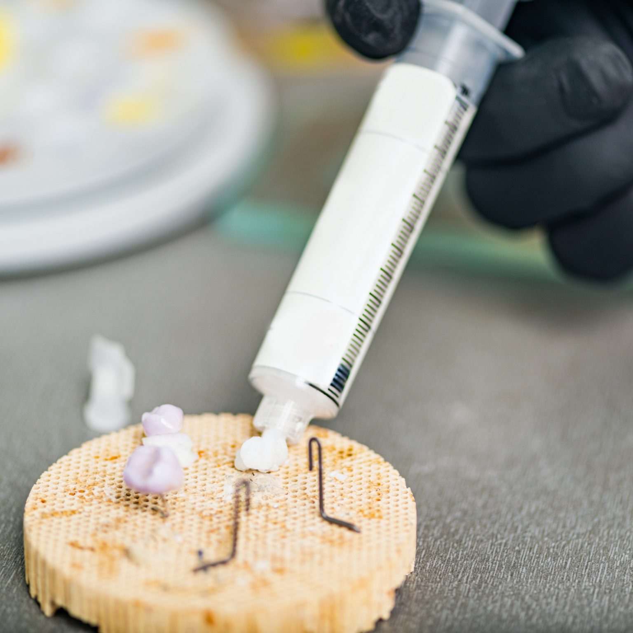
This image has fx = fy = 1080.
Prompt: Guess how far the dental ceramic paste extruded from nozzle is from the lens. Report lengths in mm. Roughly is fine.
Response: 199 mm

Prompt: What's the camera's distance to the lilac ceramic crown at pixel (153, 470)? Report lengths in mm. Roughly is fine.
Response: 186 mm

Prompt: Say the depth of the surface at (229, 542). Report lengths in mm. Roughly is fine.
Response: 184 mm

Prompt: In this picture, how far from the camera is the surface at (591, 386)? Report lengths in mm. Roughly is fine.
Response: 259 mm

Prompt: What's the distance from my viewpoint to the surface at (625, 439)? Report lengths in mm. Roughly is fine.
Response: 240 mm

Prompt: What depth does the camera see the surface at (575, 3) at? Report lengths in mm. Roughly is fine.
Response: 268 mm

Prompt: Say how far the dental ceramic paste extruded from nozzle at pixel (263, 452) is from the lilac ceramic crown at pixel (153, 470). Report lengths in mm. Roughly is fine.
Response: 22 mm

